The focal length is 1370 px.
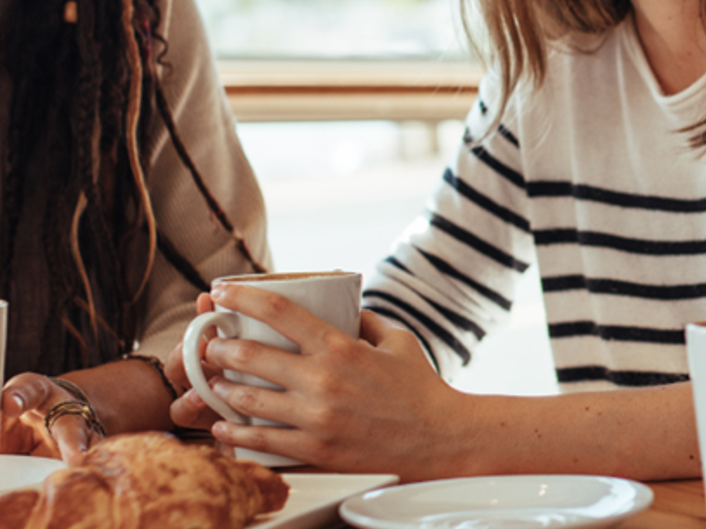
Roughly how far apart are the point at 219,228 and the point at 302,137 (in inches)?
51.8

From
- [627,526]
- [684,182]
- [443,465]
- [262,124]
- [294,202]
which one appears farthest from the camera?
[294,202]

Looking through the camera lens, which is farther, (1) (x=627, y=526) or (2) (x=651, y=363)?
(2) (x=651, y=363)

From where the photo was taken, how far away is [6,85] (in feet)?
5.15

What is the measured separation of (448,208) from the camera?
1.56 metres

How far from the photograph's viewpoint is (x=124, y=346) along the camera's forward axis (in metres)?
1.59

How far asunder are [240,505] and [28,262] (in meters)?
0.83

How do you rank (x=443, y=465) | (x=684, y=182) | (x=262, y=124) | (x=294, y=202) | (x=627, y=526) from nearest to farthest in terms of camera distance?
1. (x=627, y=526)
2. (x=443, y=465)
3. (x=684, y=182)
4. (x=262, y=124)
5. (x=294, y=202)

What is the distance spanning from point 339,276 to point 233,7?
6.68 ft

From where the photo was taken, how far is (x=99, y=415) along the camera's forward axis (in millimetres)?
1203

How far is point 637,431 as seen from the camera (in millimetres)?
1020

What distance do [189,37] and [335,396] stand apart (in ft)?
2.59

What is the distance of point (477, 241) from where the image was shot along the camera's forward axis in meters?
1.56

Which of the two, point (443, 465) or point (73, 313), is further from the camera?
point (73, 313)

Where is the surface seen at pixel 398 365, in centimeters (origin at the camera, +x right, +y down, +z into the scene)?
(4, 8, 105)

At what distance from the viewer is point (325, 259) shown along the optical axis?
3297 mm

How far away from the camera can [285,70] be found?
2659 millimetres

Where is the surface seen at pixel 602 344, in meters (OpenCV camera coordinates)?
(0.28, 0.09, 1.54)

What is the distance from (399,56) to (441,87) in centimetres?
11

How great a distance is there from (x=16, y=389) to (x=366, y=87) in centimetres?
167

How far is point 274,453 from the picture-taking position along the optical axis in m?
1.04

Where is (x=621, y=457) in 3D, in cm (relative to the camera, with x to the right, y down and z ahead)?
(20, 15, 101)

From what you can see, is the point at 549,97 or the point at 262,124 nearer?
the point at 549,97
